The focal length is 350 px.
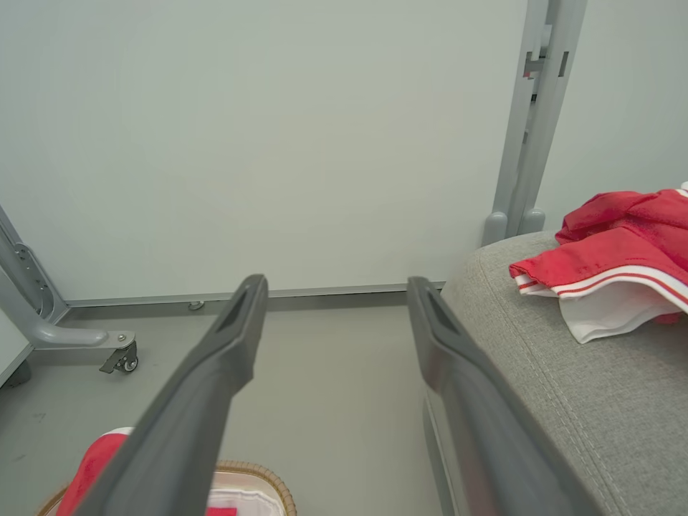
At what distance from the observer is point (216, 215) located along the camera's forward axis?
0.661m

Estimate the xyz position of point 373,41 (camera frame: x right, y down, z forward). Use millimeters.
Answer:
(43, -319, 513)

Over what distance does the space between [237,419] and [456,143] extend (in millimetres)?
603

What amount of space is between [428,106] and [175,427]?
59.7cm

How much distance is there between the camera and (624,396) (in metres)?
0.229

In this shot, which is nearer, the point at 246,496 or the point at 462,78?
the point at 246,496

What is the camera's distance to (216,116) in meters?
0.562

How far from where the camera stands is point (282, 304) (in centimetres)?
84.8

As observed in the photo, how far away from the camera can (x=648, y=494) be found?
18.8 cm

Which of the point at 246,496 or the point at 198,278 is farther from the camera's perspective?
the point at 198,278

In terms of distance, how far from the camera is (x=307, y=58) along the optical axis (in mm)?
522

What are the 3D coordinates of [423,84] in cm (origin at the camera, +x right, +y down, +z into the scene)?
(12.4, -27.0, 54.7)

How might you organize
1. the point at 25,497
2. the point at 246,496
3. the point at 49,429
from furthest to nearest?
1. the point at 49,429
2. the point at 25,497
3. the point at 246,496

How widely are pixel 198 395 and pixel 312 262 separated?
0.658 meters

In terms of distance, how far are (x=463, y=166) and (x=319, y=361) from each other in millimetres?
452

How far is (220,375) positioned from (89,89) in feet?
2.171

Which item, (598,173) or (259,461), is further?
(598,173)

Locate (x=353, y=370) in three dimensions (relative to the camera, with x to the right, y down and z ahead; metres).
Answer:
(0.019, 0.215, 0.673)

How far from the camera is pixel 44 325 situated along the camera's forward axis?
2.140 feet

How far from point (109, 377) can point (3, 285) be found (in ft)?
0.849

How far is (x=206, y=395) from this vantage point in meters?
0.070

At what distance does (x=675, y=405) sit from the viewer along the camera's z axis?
0.700ft

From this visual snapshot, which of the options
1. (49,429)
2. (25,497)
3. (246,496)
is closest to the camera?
(246,496)
